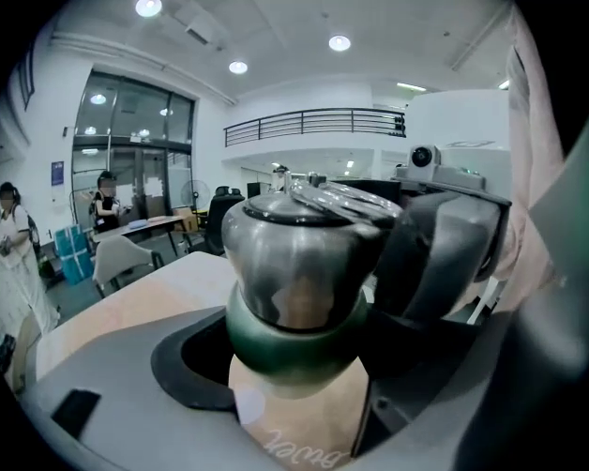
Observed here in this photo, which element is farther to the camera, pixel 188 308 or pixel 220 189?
pixel 220 189

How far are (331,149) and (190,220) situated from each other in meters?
4.38

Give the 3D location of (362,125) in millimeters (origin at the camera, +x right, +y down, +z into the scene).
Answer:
(1941, -3152, 3204)

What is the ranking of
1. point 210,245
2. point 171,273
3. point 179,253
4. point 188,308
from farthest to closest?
point 179,253
point 210,245
point 171,273
point 188,308

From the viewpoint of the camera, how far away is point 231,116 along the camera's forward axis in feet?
13.54

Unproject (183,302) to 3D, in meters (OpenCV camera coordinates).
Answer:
(-0.280, 0.170, 0.282)

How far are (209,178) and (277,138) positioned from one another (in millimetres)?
2575

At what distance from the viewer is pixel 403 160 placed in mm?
3376

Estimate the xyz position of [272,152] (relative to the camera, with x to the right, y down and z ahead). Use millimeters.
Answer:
(-697, -2641, 4084)

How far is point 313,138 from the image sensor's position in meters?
3.61

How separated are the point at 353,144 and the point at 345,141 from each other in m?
0.22

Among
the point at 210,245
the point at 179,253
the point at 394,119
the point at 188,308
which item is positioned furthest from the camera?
the point at 394,119

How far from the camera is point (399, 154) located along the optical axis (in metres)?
3.09

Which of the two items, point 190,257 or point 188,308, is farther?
point 190,257

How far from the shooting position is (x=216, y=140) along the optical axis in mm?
4045

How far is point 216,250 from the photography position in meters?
1.22

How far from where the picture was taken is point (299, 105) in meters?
3.46

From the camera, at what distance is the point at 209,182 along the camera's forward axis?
4.14m

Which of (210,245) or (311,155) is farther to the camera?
(311,155)

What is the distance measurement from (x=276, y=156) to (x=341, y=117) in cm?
239.7

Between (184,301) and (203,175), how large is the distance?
195.10 inches

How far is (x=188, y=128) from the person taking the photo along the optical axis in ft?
10.67

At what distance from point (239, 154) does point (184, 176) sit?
197.5 centimetres
